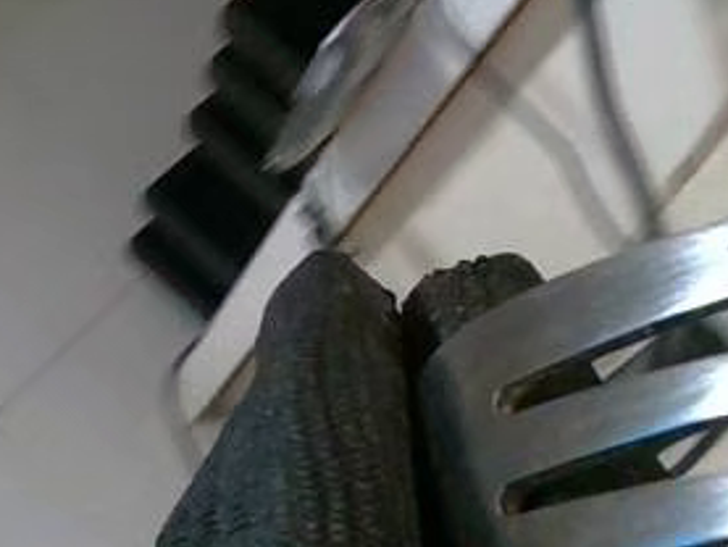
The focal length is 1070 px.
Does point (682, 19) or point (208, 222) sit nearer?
point (682, 19)

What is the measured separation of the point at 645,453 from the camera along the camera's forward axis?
0.067 m

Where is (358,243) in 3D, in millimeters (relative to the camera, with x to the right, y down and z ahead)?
(-3, -20, 681)

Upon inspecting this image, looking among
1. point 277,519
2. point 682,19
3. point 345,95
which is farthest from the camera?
point 345,95

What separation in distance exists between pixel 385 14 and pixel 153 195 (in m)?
0.400

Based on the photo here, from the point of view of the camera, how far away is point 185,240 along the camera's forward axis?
826mm

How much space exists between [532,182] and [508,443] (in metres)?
0.504

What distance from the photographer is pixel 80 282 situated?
942mm

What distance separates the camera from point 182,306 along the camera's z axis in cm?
96.5

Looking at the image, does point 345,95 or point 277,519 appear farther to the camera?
point 345,95

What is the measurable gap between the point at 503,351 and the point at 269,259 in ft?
2.172

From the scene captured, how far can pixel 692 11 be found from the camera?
443 mm

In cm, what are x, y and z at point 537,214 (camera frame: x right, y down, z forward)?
(9.5, -3.3, 57.3)

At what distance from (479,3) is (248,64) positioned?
247 mm

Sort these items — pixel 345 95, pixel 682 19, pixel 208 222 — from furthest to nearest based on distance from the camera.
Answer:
pixel 208 222 → pixel 345 95 → pixel 682 19

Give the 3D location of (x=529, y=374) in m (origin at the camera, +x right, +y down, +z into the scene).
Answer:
(0.011, 0.007, 0.069)

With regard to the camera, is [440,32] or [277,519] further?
[440,32]

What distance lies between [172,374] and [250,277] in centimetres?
21.4

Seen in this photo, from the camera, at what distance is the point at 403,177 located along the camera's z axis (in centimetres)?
61.6

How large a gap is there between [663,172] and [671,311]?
455mm

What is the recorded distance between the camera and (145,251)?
0.890m

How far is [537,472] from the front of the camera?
0.215ft

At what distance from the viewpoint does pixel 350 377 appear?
0.223ft
